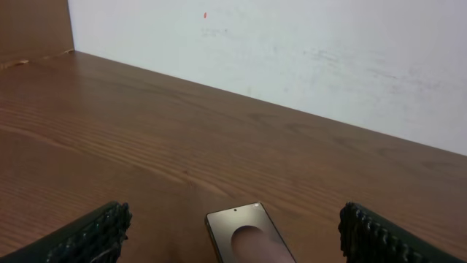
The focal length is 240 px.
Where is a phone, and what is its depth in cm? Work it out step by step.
Position in the image: (246, 240)
Endpoints: (213, 246), (278, 232)
Apparent size = sqrt((278 - 213)^2 + (246 - 232)^2) = 66 px
True size: about 7.6 cm
Distance from the camera = focal length * true size / apparent size = 240 * 7.6 / 66 = 27.6 cm
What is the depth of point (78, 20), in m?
0.598
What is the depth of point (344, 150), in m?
0.492
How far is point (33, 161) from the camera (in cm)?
29.9
